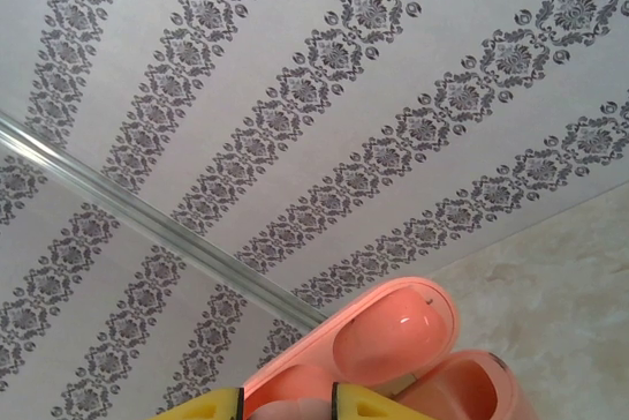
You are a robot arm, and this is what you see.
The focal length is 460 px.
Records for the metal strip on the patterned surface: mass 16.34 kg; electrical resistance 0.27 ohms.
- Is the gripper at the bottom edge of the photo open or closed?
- The gripper is open, with its two fingers apart.
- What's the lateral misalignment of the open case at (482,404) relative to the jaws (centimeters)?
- Right by 4.1 cm.
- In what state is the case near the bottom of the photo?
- Open
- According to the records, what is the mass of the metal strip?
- The mass of the metal strip is 16.34 kg.
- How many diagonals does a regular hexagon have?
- Nine diagonals
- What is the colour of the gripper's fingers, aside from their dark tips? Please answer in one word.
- Yellow
